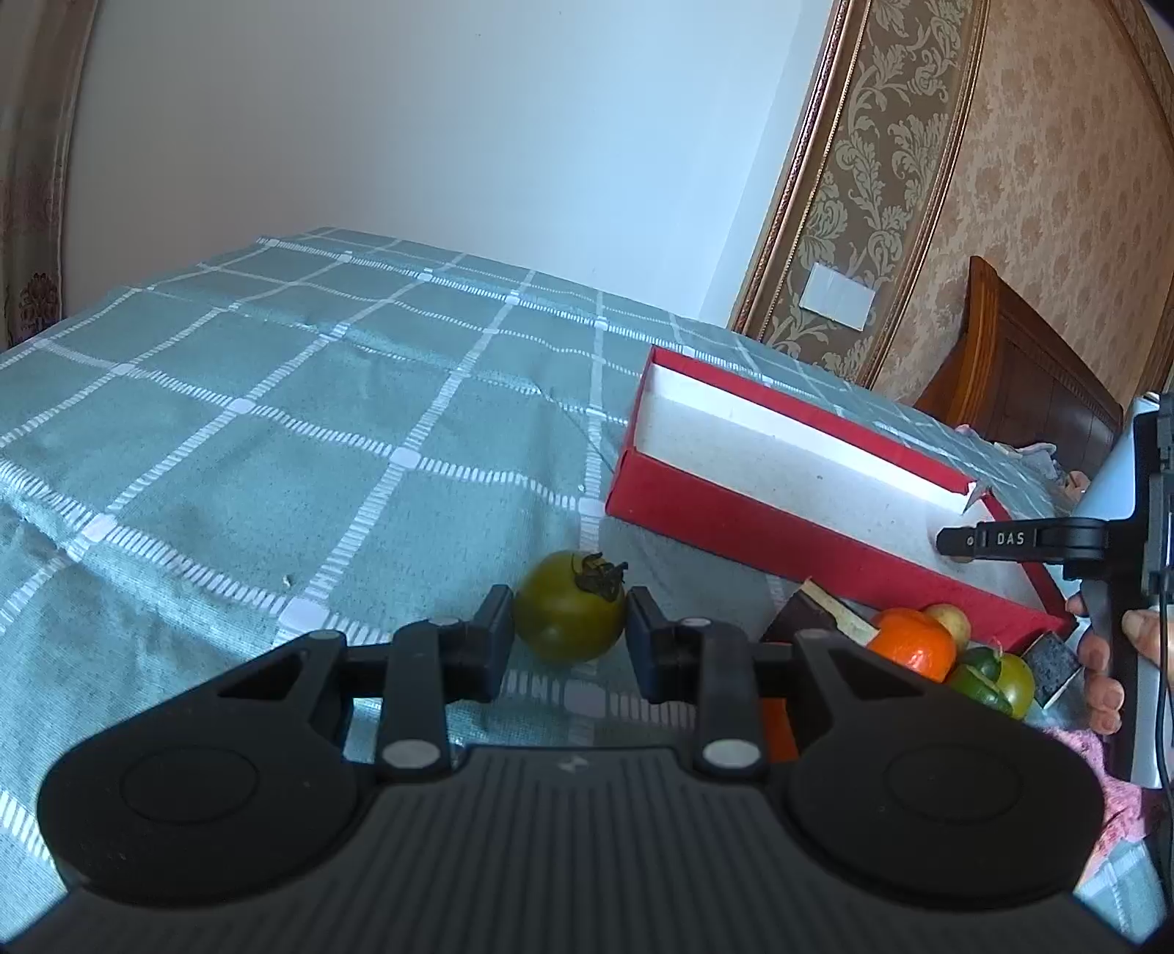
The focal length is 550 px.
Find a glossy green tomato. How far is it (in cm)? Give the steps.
Location: (569, 604)
Opposite edges: (568, 664), (569, 551)
Apparent size = sqrt((569 - 568)^2 + (664 - 551)^2) = 113 px
Actual size ≈ 3.1 cm
Distance = focal length * actual size / apparent size = 550 * 3.1 / 113 = 15.1 cm
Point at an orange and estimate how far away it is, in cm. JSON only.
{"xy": [915, 641], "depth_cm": 16.9}
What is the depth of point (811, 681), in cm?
7.8
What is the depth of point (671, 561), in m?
0.228
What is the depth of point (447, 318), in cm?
41.3
